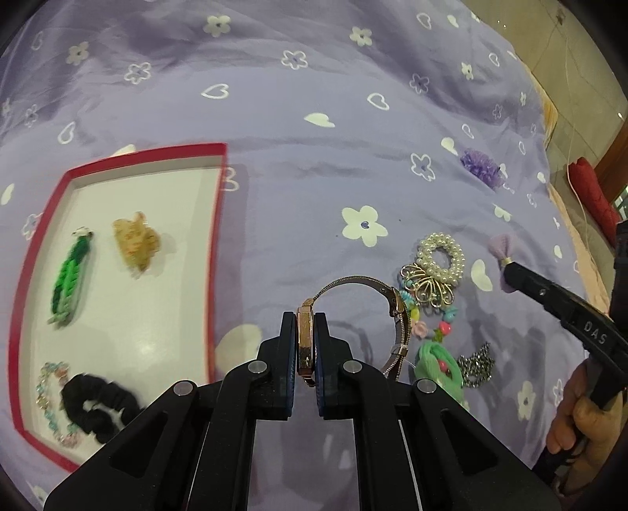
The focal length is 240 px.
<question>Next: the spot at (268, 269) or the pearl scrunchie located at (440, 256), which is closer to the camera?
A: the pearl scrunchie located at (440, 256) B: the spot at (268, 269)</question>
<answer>B: the spot at (268, 269)</answer>
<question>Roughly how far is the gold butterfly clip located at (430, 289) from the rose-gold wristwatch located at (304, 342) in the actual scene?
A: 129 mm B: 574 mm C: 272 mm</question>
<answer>A: 129 mm</answer>
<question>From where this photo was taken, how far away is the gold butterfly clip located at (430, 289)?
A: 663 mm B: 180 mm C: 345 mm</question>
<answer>B: 180 mm</answer>
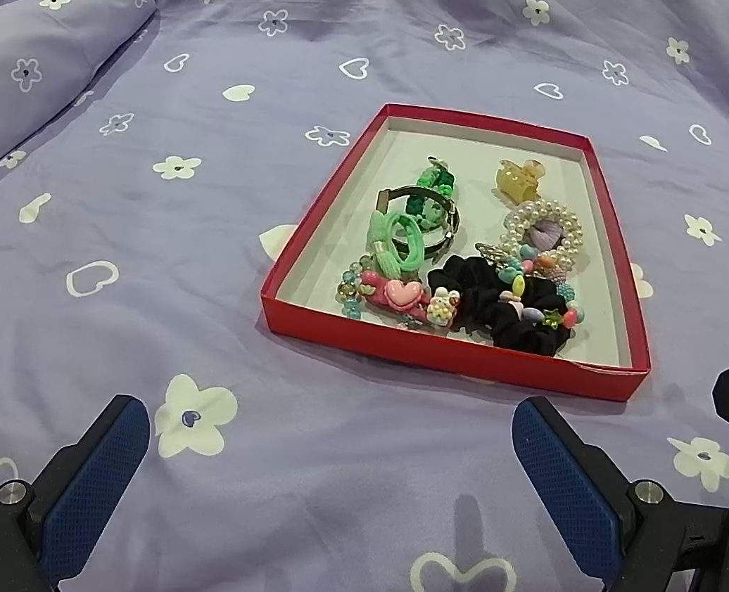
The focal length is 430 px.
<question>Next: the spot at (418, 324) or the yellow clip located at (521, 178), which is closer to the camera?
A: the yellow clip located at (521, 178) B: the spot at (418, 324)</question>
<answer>B: the spot at (418, 324)</answer>
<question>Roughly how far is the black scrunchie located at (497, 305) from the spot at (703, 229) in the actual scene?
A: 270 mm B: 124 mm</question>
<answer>A: 270 mm</answer>
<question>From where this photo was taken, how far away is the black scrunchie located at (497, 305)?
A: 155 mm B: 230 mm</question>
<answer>B: 230 mm</answer>
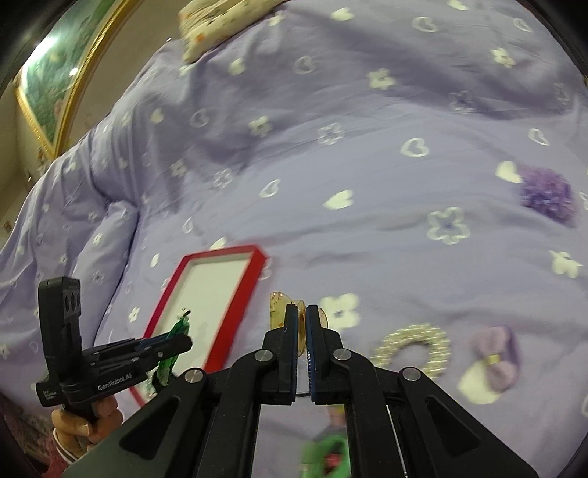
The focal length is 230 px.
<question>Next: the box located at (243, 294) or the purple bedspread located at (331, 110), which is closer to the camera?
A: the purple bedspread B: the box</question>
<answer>B: the box</answer>
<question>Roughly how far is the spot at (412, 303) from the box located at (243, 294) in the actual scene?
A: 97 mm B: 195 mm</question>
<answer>B: 195 mm</answer>
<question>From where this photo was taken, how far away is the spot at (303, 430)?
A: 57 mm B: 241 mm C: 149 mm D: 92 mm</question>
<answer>C: 149 mm</answer>
